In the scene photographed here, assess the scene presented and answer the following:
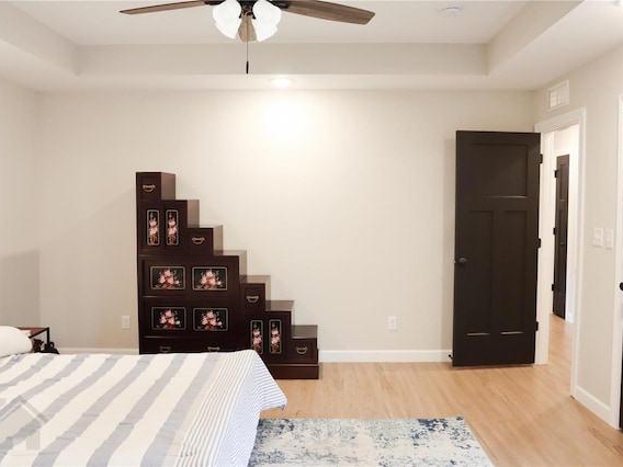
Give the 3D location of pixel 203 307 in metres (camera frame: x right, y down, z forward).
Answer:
(-0.89, 0.61, 4.03)

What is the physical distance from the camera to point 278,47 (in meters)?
3.77

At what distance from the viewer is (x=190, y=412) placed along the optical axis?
2.01 metres

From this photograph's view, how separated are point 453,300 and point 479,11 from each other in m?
2.35

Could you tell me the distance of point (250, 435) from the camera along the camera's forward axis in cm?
233

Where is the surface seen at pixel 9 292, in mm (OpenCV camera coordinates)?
(-2505, 487, 4072)

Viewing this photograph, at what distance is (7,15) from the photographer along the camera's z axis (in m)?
3.04

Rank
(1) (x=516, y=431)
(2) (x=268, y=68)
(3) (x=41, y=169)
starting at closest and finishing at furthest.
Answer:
(1) (x=516, y=431) → (2) (x=268, y=68) → (3) (x=41, y=169)

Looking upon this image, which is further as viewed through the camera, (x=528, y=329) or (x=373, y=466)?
(x=528, y=329)

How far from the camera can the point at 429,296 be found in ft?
14.4

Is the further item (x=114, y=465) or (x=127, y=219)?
(x=127, y=219)

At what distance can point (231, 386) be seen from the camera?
2.32 m

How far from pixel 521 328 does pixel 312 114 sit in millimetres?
2642

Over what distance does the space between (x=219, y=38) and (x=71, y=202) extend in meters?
2.04

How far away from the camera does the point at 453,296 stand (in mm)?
4282

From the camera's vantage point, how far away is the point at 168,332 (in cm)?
404

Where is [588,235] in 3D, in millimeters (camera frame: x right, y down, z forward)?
(1945, 11, 3345)

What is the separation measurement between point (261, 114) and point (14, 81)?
202 cm

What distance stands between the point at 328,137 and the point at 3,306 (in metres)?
3.06

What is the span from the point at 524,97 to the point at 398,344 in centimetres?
251

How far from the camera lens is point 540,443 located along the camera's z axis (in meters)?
2.86

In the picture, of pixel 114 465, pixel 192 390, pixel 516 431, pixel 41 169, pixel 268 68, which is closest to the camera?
pixel 114 465
